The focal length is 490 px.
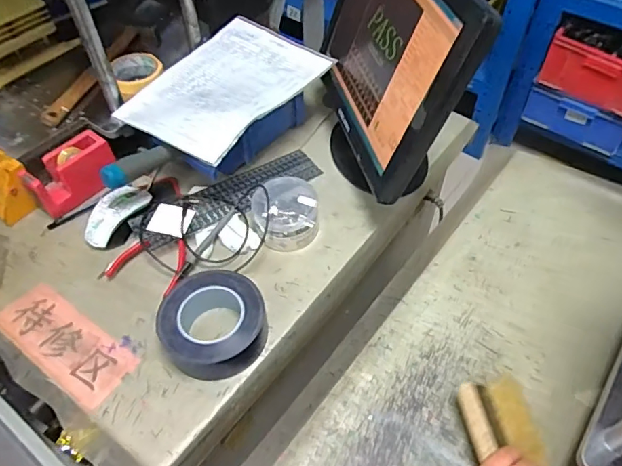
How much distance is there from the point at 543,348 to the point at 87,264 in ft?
2.129

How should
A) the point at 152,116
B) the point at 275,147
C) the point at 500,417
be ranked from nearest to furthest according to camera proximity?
1. the point at 500,417
2. the point at 152,116
3. the point at 275,147

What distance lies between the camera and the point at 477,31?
0.518 meters

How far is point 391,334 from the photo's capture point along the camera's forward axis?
25.87 inches

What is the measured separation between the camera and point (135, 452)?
0.566 metres

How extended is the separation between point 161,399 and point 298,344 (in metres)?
0.188

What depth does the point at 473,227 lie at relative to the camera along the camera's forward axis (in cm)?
77.2

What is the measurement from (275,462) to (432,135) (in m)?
0.439

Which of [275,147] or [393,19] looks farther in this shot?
[275,147]

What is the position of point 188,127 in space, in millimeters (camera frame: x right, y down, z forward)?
(-176, -153, 722)

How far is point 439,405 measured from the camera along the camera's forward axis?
23.65 inches

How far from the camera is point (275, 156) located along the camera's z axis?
2.838 ft

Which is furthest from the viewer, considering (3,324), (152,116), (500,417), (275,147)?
(275,147)

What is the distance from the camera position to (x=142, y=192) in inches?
31.57

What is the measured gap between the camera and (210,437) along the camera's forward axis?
23.36 inches

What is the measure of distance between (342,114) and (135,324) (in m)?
0.450

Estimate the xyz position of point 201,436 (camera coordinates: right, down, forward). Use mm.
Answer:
(-128, 240, 583)

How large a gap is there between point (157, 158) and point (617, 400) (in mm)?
658

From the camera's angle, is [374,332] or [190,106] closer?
[374,332]

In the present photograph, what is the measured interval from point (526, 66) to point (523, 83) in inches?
2.73

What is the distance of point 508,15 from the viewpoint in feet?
4.937

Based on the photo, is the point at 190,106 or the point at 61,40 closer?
the point at 190,106

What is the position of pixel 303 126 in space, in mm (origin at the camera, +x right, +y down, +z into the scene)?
(-13, -197, 920)
